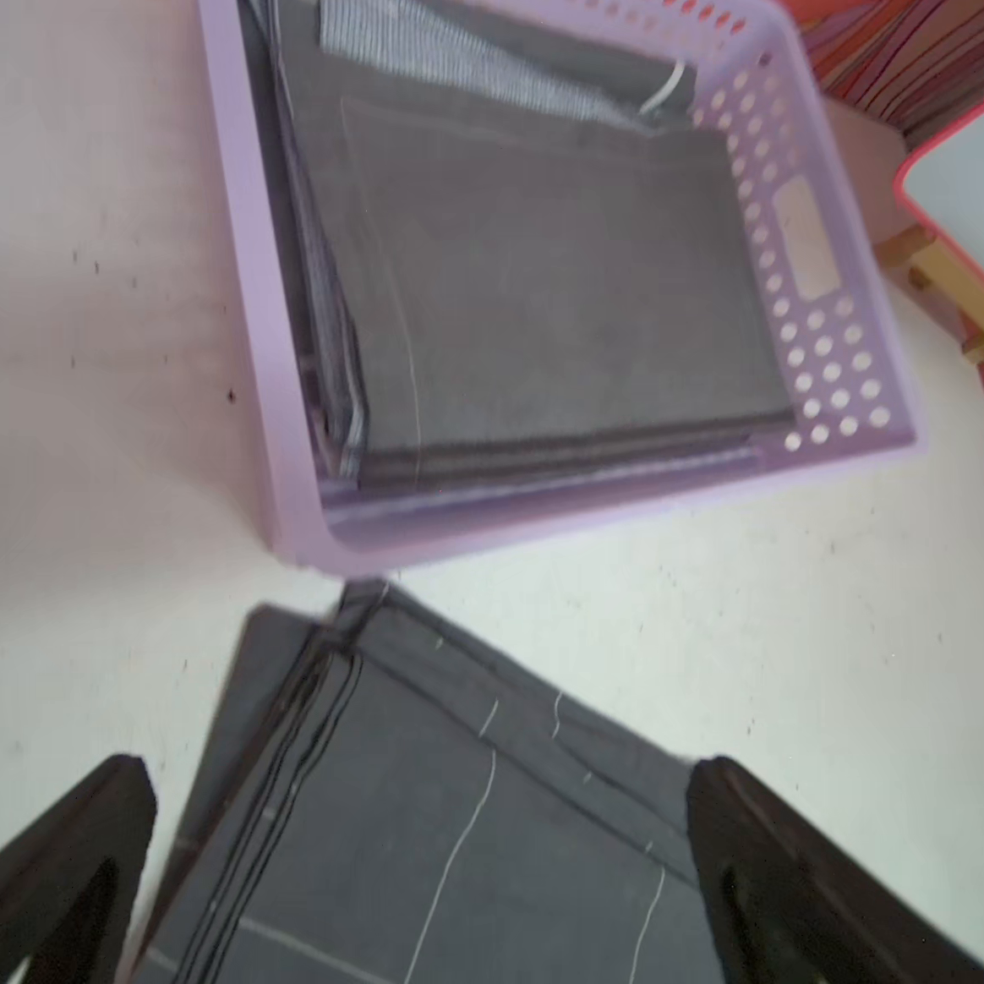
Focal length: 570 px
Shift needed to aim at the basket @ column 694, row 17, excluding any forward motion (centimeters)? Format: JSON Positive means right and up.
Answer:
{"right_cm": 15.6, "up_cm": 15.6}
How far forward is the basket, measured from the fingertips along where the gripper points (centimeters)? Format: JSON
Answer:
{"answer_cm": 32.8}
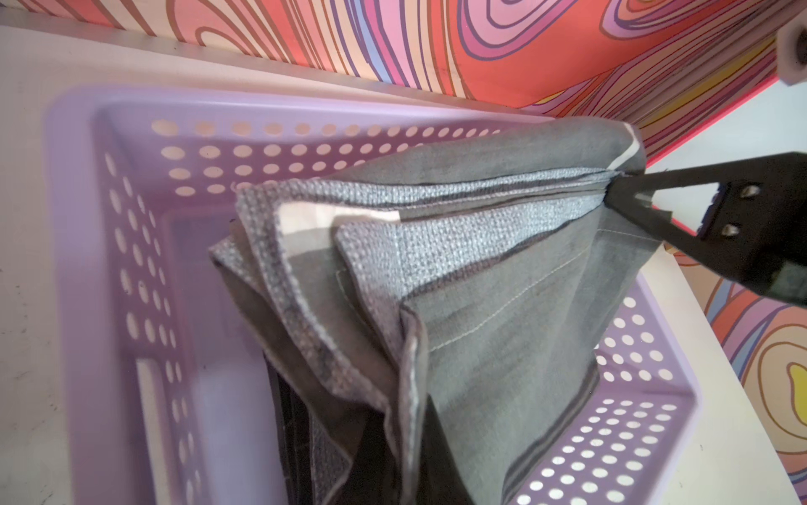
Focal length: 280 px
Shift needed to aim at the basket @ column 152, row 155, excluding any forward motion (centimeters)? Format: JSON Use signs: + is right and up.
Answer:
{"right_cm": -11.4, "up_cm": 6.6}
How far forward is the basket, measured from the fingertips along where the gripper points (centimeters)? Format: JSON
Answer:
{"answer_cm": 6.9}
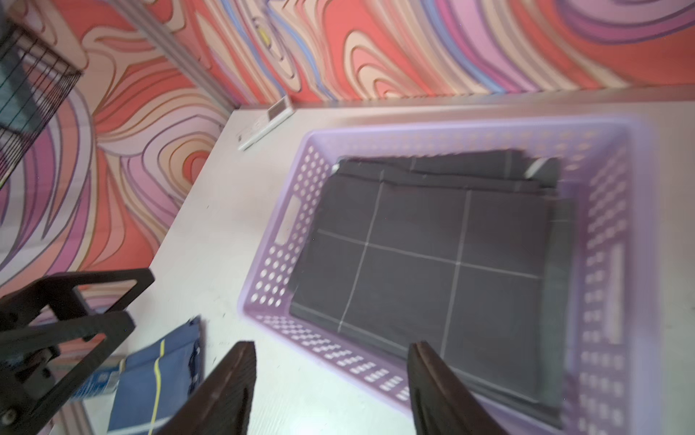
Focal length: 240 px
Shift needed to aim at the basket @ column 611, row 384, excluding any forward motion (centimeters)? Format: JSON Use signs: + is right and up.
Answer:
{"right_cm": 17.5, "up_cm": -7.1}
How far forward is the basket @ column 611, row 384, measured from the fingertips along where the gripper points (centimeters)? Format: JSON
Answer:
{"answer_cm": 3.4}
